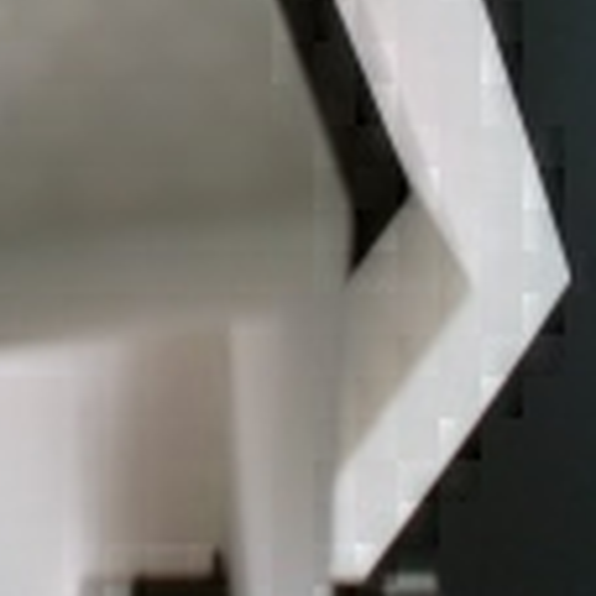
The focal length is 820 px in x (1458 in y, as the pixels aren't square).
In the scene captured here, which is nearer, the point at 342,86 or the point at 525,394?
the point at 342,86

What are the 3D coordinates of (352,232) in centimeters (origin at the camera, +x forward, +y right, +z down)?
(21.5, 1.4, -0.9)

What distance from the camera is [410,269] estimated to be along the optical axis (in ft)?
0.684

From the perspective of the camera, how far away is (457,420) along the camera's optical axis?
20.5 cm

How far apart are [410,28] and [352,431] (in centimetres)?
5.9

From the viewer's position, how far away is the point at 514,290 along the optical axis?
200 millimetres

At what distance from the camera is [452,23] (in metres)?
0.172

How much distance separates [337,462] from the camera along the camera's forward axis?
20.1cm

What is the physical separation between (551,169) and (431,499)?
0.206 feet

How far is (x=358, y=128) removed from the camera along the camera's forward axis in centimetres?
20.6

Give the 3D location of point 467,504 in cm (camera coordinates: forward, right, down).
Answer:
(25.7, 5.0, 3.4)

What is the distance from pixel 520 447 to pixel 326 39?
4.05 inches

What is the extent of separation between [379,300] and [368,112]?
27 millimetres

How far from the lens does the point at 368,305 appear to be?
21.3 centimetres

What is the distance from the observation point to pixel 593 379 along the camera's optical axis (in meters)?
0.260

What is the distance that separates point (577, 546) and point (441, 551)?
0.165 feet

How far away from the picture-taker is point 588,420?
0.868 ft

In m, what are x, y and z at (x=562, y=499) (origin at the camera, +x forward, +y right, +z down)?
(0.271, 0.080, 0.034)

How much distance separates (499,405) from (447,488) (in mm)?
20
